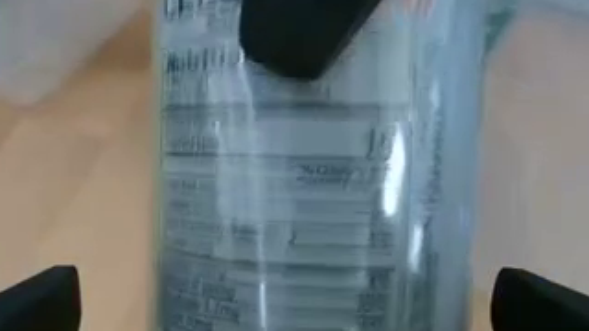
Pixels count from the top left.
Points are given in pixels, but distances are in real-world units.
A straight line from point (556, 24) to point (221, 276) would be 16 cm long.
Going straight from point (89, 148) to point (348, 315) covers 25 cm.
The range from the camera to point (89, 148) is 31 cm.
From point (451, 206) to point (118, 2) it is 37 cm.
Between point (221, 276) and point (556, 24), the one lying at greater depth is point (556, 24).
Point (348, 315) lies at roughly 8 cm from the camera.
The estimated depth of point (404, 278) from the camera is 9 cm.
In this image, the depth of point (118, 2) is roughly 41 cm.
